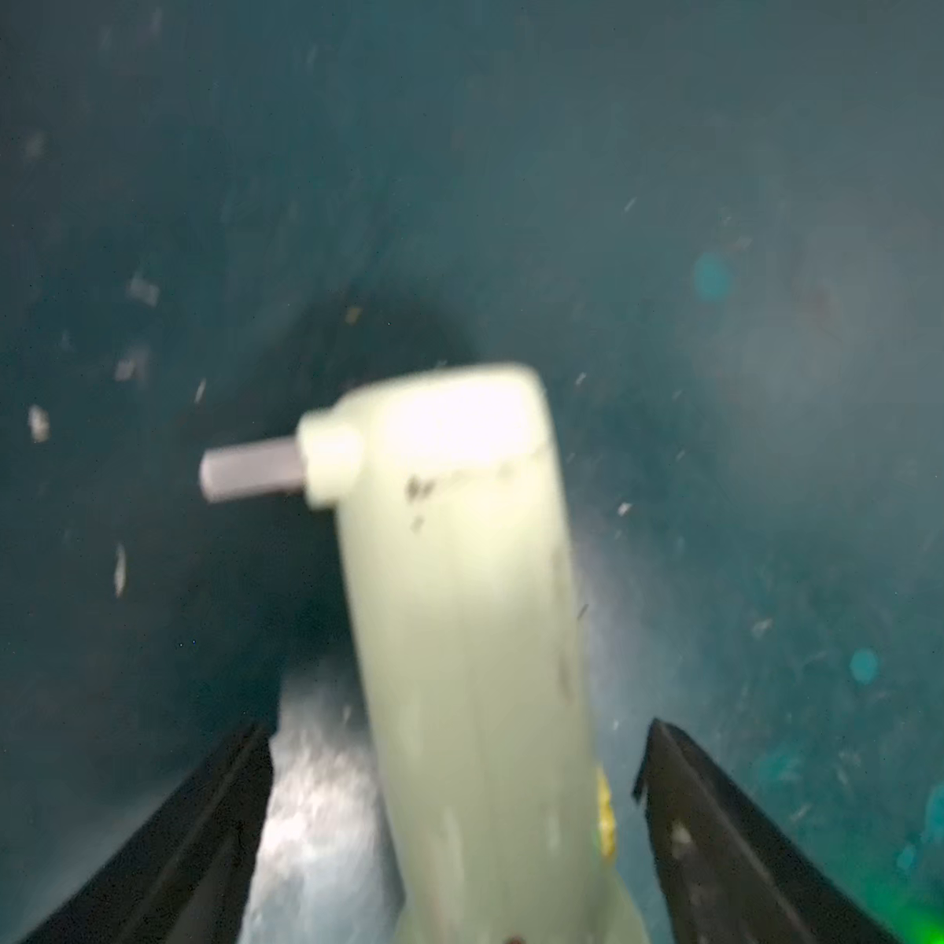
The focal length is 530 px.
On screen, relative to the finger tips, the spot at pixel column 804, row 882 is lower.
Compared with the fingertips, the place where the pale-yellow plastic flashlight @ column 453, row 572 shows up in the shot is higher.
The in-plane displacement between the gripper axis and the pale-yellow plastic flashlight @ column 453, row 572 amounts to 0.0 centimetres left and 4.2 centimetres up.
